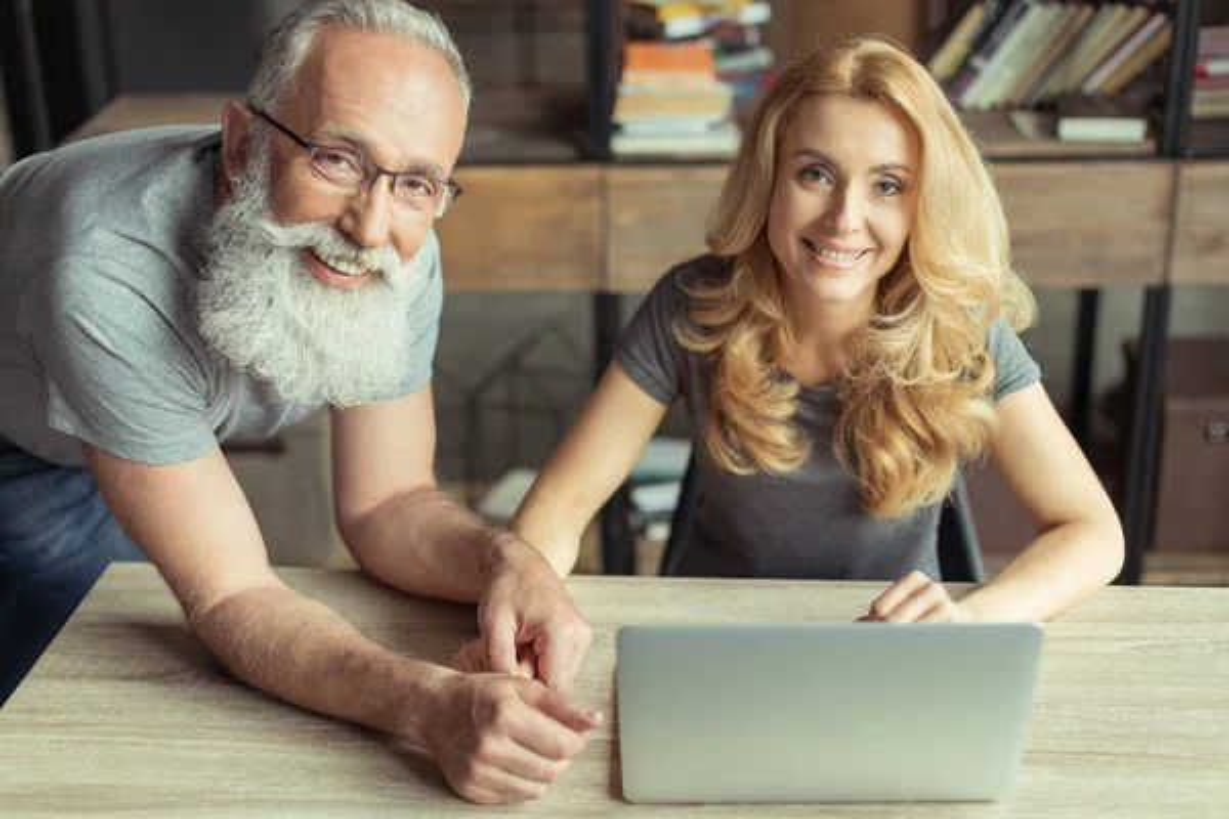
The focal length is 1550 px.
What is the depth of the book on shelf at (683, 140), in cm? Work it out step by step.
Endpoints: (610, 140), (740, 140)
Actual size: about 24.4 cm
Apparent size = 740 - 610 = 130 px
Depth = focal length * actual size / apparent size = 1550 * 24.4 / 130 = 290.9 cm
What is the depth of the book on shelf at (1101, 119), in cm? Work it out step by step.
Endpoints: (1055, 121), (1148, 123)
Actual size: about 17.2 cm
Apparent size = sqrt((1148 - 1055)^2 + (123 - 121)^2) = 93 px
Depth = focal length * actual size / apparent size = 1550 * 17.2 / 93 = 286.7 cm
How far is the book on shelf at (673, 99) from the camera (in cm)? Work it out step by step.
Endpoints: (614, 103), (733, 101)
Actual size: about 22.2 cm
Apparent size = sqrt((733 - 614)^2 + (103 - 101)^2) = 119 px
Depth = focal length * actual size / apparent size = 1550 * 22.2 / 119 = 289.2 cm
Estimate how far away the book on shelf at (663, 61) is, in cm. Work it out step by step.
Endpoints: (623, 63), (714, 63)
Actual size: about 17.1 cm
Apparent size = 714 - 623 = 91 px
Depth = focal length * actual size / apparent size = 1550 * 17.1 / 91 = 291.3 cm
